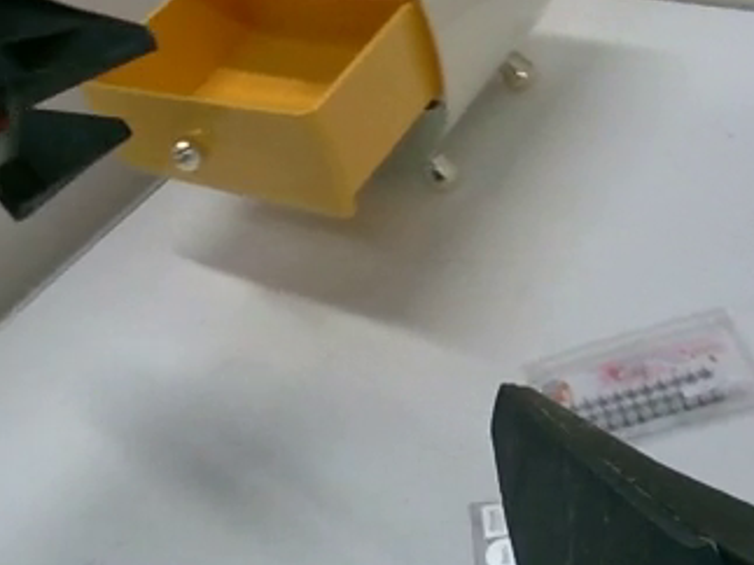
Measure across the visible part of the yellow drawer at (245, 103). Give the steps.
True span ~ 22.8 cm
Endpoints: (89, 98), (420, 110)
Span in pixels = sqrt((420 - 89)**2 + (110 - 98)**2) = 331 px
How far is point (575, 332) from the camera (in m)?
0.556
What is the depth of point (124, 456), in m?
0.627
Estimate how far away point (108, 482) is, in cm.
61.7
